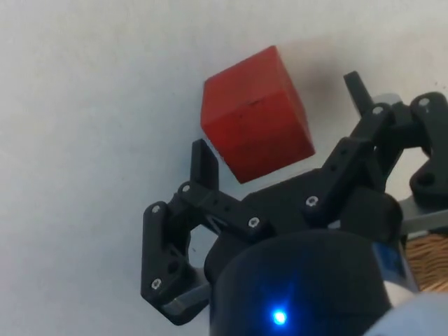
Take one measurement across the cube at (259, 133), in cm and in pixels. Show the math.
Physical size ~ 6.7 cm
Edges: (229, 68), (277, 169)
Apparent size = sqrt((277 - 229)**2 + (169 - 68)**2) = 112 px
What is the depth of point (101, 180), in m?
0.322
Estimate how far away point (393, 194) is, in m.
0.326
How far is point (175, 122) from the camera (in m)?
0.286
